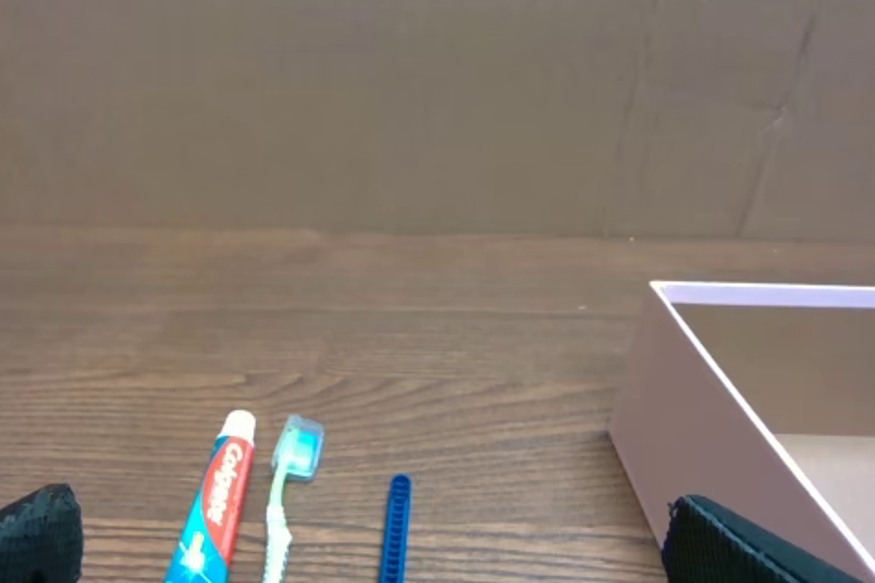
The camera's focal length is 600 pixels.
Looking at this shot, is the toothpaste tube seen at (206, 571) on the right side of the fingertips? (yes/no)
No
To line up with the toothbrush seen at (300, 440), does the gripper go right or left?
left
Compared to the toothbrush seen at (300, 440), is the toothpaste tube seen at (206, 571) down or up on screen?
down
